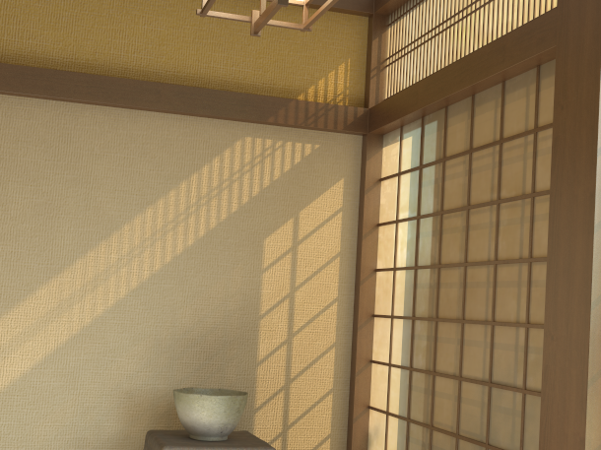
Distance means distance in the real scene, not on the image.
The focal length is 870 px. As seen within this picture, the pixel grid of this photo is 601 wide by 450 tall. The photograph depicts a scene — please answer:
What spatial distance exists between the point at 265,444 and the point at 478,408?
3.38 ft

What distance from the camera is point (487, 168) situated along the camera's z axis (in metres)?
3.74

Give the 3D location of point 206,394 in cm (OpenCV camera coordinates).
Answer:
(-47, 84, 431)

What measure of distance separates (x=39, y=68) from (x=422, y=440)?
260 cm

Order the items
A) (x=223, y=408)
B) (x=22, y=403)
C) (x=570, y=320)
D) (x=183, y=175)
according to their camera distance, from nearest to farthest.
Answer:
(x=570, y=320) < (x=223, y=408) < (x=22, y=403) < (x=183, y=175)

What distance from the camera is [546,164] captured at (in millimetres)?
3314

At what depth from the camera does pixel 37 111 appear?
4401mm

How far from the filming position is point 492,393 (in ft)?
11.6

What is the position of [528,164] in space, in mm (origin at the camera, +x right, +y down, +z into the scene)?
(885, -231, 3433)

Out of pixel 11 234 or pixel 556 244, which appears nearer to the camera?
pixel 556 244

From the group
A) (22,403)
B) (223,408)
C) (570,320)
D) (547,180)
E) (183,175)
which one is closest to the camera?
(570,320)

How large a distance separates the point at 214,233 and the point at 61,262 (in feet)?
2.63

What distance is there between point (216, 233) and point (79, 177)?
2.50 ft

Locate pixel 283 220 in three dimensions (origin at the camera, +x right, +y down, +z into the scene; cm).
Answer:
(-9, -3, 475)

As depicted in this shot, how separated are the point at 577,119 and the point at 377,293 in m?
1.98

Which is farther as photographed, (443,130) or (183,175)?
(183,175)

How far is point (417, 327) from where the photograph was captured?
4.25m

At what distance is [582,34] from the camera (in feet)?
9.88

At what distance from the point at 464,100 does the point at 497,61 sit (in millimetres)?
442

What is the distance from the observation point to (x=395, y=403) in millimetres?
4417

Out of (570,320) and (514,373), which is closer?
(570,320)

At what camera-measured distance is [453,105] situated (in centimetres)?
409

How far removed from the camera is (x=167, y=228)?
455cm
